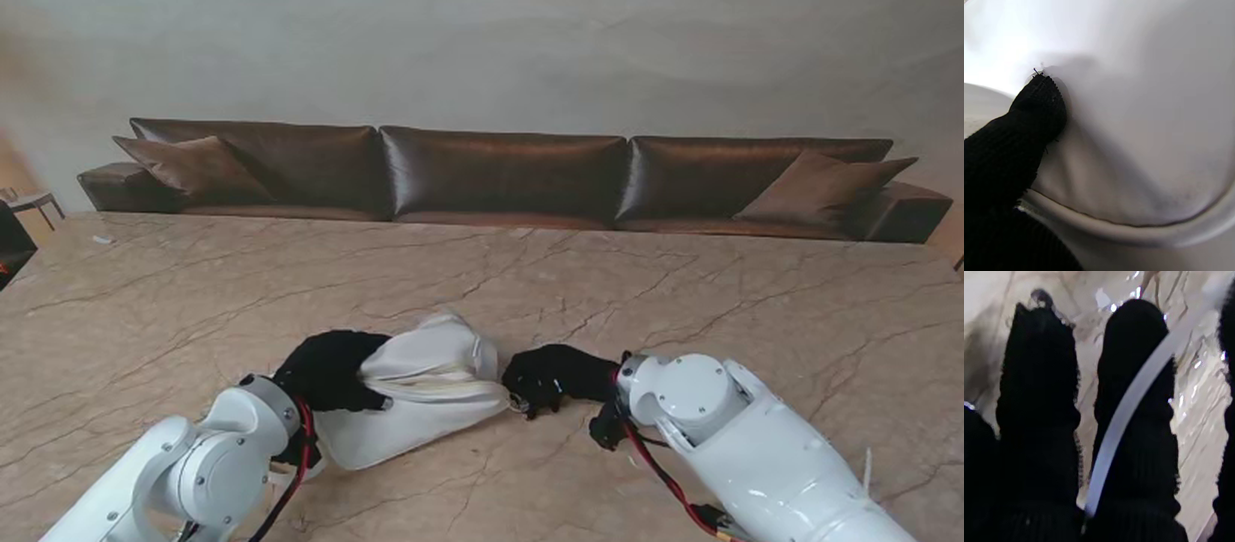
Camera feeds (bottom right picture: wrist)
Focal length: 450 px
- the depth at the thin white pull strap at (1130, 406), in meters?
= 0.109
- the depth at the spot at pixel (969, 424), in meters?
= 0.098
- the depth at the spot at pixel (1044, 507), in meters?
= 0.094
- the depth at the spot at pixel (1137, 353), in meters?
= 0.111
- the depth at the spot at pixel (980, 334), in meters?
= 0.118
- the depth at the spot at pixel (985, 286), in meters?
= 0.113
